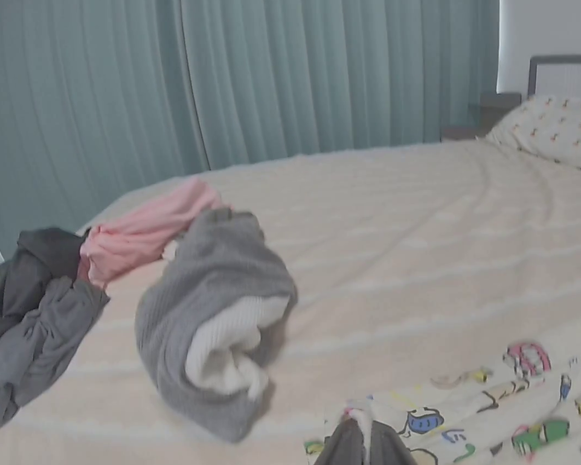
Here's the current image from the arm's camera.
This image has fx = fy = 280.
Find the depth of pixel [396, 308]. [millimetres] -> around 267 mm
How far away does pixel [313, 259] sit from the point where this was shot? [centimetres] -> around 39.5 cm
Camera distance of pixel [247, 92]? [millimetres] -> around 1361 mm
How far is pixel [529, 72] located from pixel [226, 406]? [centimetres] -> around 178.2 cm
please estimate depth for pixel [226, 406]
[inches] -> around 7.3 in
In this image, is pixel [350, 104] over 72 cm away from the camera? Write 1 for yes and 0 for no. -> 1
